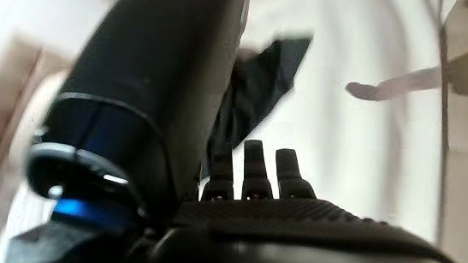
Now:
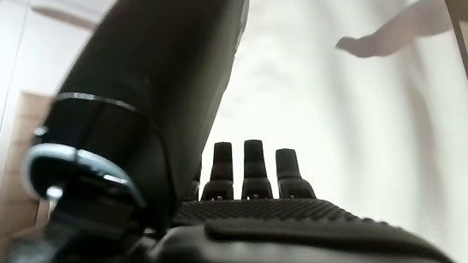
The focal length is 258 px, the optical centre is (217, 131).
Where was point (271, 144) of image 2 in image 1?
hidden
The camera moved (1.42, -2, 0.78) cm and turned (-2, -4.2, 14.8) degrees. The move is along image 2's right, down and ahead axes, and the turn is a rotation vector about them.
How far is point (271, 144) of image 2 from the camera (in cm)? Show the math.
In image 1: hidden, so can't triangulate
Depth by eye ~ 38.7 cm
